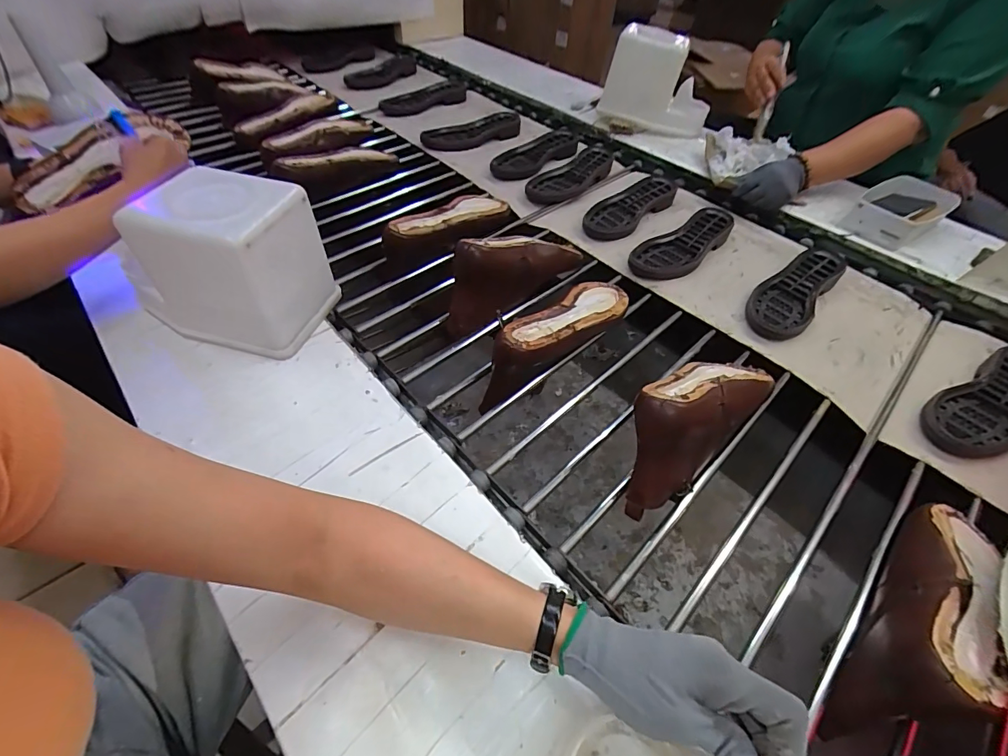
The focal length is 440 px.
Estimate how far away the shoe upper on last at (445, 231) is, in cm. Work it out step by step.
Opposite edges: (383, 254), (502, 200)
True size ~ 21.9 cm
Size in the image = sqrt((502 - 383)**2 + (254 - 200)**2) = 131 px
Depth = focal length * true size / size in the image = 440 * 21.9 / 131 = 73.6 cm
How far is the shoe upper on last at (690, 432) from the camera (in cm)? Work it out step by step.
Opposite edges: (762, 369), (630, 518)
True size ~ 22.6 cm
Size in the image = sqrt((762 - 630)**2 + (518 - 369)**2) = 199 px
Depth = focal length * true size / size in the image = 440 * 22.6 / 199 = 50.0 cm
